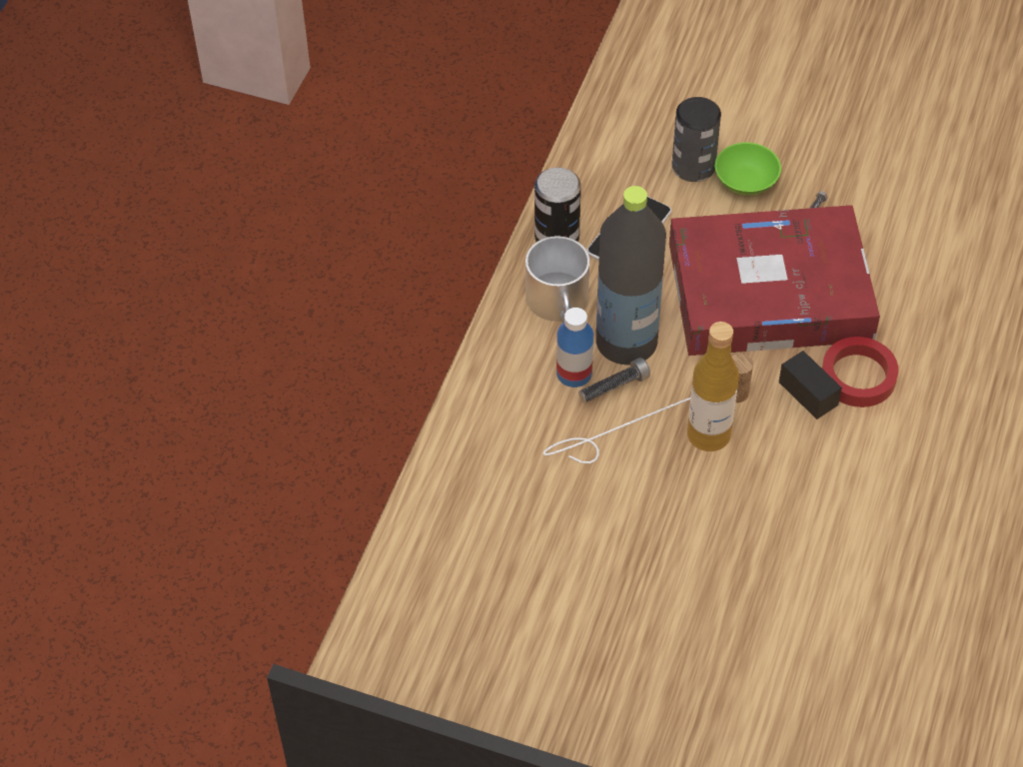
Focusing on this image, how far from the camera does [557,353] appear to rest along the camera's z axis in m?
2.805

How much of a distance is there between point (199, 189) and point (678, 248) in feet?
5.338

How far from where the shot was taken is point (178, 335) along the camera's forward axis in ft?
13.229

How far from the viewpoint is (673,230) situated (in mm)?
2931

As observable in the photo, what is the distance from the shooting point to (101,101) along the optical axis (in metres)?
4.407

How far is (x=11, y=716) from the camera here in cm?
354.6

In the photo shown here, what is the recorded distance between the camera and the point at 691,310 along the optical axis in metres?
2.845

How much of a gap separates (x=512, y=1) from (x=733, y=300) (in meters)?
1.898

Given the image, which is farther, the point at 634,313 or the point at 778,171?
the point at 778,171

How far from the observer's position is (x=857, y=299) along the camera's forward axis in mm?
2854

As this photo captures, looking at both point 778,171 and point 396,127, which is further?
point 396,127

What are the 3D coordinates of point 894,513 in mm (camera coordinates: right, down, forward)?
(510, 173, 2716)

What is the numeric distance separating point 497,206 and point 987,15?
1.261m

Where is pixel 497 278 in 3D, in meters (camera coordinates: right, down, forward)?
(-0.021, -0.153, 2.958)

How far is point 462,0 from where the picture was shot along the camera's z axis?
4579mm

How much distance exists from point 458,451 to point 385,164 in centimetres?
162.1

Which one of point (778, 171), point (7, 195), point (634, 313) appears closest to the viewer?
point (634, 313)

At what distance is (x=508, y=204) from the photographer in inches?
166.29

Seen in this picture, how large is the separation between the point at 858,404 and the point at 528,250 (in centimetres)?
50.8

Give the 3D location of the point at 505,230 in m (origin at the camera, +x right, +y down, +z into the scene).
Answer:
(-0.013, -0.314, 4.183)

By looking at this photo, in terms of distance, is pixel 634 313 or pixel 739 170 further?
pixel 739 170

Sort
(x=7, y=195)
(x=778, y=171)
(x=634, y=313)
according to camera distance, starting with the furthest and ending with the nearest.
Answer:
(x=7, y=195)
(x=778, y=171)
(x=634, y=313)

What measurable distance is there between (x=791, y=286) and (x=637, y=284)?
27.1 cm
